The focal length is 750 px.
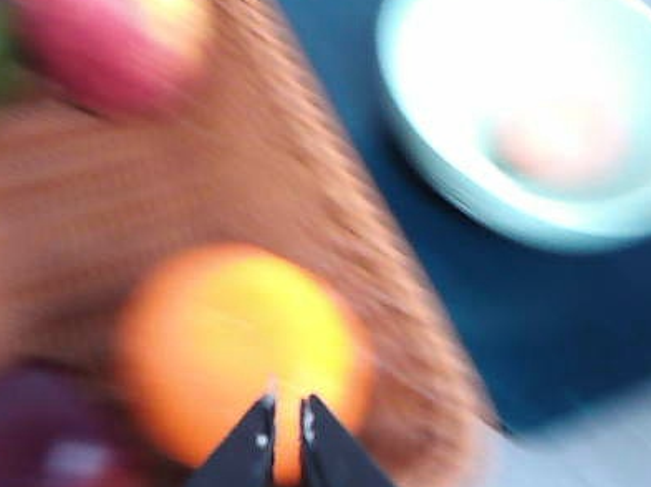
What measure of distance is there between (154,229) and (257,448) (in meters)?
0.222

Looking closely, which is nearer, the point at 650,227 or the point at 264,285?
the point at 264,285

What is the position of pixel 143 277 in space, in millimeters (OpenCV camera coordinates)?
(-74, 14, 305)

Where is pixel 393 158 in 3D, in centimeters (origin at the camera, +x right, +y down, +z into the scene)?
(3.3, -4.1, 36.6)

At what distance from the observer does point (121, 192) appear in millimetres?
320

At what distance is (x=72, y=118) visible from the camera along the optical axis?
0.332m

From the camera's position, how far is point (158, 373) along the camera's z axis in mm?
235

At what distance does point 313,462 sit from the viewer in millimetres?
102

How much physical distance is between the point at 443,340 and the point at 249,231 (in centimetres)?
10.4

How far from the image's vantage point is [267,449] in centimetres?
10.5

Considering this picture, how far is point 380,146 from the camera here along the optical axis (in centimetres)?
36.7

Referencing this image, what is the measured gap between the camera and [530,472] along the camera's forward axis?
0.306m

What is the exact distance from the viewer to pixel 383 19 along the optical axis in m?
0.406

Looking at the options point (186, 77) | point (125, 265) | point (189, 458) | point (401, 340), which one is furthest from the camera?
point (186, 77)

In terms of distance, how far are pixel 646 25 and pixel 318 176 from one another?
183 millimetres

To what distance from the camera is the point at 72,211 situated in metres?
0.312

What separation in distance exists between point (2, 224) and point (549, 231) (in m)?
0.223

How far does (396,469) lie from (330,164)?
0.111 m

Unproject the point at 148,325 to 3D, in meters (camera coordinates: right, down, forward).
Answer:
(-0.058, 0.027, 0.243)

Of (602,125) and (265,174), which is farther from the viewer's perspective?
(602,125)

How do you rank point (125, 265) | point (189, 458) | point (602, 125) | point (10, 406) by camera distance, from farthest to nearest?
1. point (602, 125)
2. point (125, 265)
3. point (189, 458)
4. point (10, 406)

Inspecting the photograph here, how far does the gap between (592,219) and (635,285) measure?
7.4 cm
